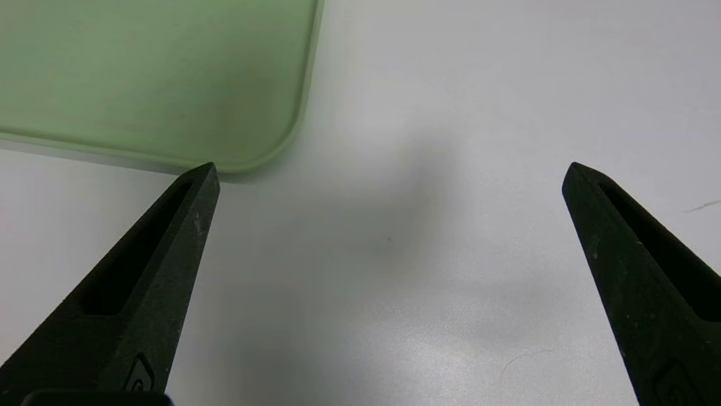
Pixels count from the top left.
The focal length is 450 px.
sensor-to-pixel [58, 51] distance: 8.7 inches
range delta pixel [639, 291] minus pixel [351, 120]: -5.5 inches
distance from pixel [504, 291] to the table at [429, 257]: 1.5 inches
